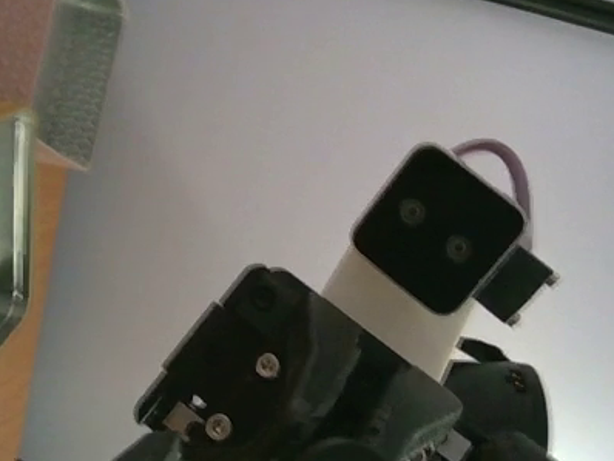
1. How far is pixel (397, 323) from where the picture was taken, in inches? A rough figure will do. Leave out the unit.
7
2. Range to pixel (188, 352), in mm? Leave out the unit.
190
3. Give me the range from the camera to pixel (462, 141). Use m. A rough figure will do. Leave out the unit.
0.78
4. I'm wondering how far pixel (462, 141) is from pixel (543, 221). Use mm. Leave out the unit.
150
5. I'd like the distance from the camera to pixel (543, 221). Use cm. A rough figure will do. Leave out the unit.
78
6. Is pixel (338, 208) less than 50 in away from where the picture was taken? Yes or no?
Yes
